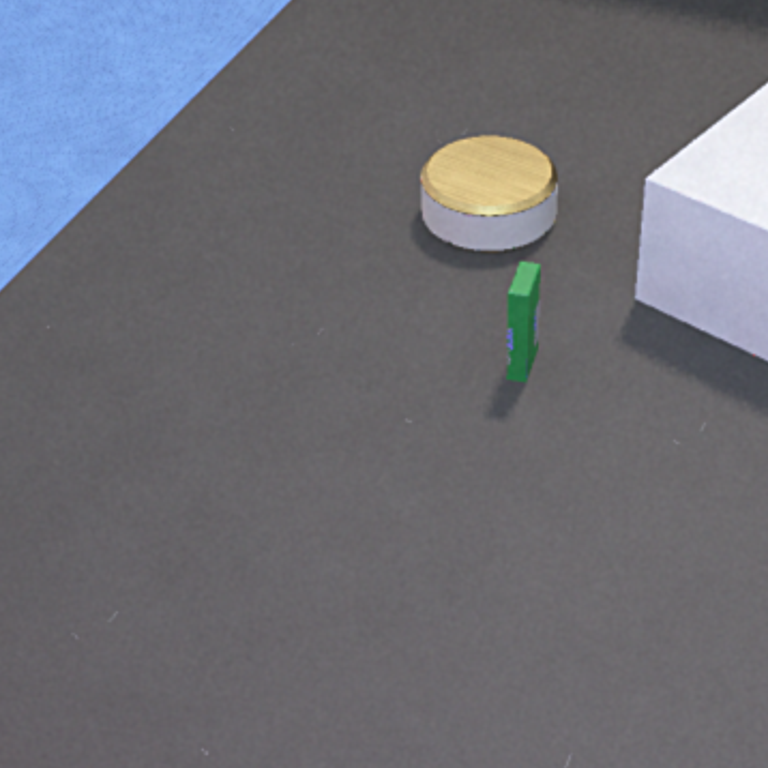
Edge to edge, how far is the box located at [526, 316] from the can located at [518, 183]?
8.8 cm
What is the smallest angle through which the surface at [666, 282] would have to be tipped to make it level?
90°
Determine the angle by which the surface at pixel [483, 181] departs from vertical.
90°
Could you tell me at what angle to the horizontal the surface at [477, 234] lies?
90°
